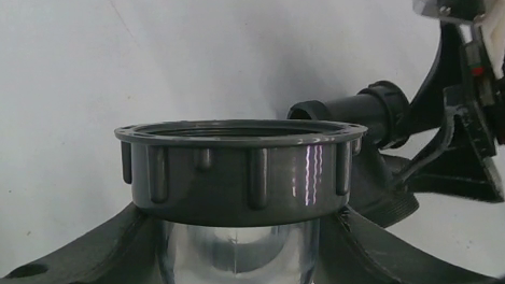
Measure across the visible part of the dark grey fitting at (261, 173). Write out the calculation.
Actual size ≈ 6.1 cm
Edge pixels: (124, 175), (350, 172)
Apparent size = sqrt((350 - 124)^2 + (175 - 172)^2) = 226 px
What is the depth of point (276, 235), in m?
0.108
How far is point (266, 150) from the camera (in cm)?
9.6
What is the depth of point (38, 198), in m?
0.304
